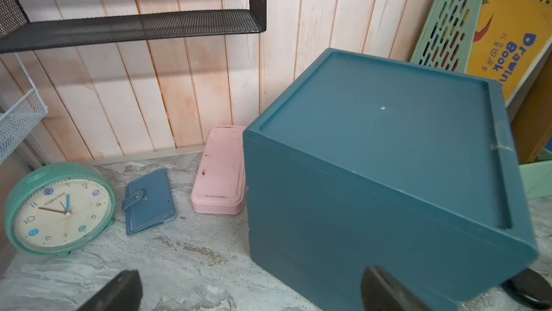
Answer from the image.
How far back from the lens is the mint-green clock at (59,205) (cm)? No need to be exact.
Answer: 33 cm.
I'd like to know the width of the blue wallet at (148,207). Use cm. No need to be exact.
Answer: 8 cm.
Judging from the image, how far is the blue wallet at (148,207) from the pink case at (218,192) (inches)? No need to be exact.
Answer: 5 in.
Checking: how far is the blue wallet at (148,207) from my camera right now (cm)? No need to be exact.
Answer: 39 cm.
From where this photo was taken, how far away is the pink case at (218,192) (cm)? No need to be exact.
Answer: 39 cm.
